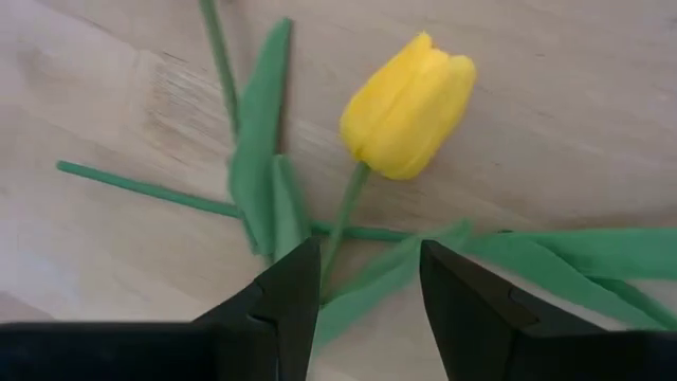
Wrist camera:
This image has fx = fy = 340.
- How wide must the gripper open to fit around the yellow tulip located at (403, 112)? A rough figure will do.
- 39 mm.
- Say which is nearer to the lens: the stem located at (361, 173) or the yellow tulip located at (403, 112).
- The yellow tulip.
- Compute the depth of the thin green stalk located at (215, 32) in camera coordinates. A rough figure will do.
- 136 mm.
